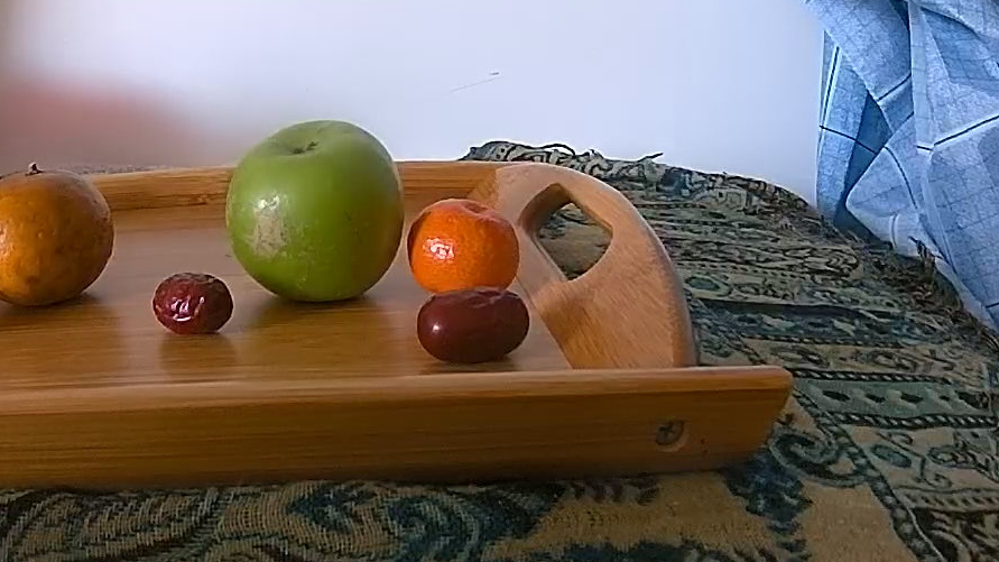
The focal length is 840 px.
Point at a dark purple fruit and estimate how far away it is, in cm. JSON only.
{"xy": [475, 324], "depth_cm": 22.6}
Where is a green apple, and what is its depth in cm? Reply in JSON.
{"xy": [314, 203], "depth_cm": 24.9}
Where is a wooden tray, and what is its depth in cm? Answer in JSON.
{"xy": [83, 390], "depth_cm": 17.9}
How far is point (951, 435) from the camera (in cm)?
22.3
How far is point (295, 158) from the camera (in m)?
0.25
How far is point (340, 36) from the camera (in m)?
0.64
